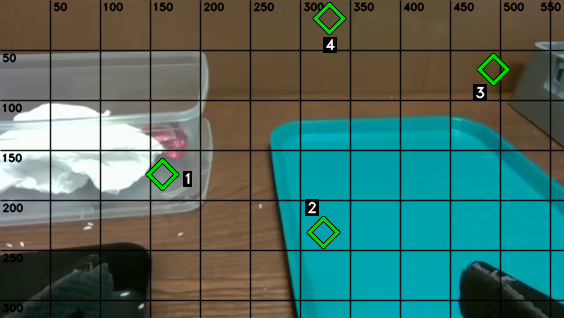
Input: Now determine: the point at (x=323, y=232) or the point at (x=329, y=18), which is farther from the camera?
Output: point at (x=329, y=18)
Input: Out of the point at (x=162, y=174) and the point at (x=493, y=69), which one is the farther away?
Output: point at (x=493, y=69)
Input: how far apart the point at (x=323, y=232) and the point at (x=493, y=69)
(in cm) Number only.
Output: 49.6
